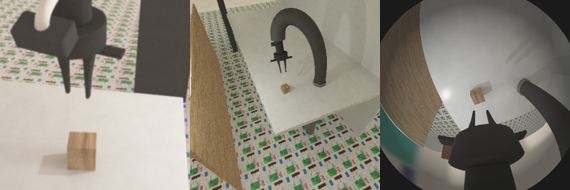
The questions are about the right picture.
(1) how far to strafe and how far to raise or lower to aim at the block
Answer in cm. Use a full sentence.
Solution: The alignment correction needed for the block in the gripper's frame is 0.5 cm to the left and 0.9 cm up.
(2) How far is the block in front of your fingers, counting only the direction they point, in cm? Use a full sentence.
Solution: In the pointing direction, the distance still to close between the jaws and the block is 9.5 cm.
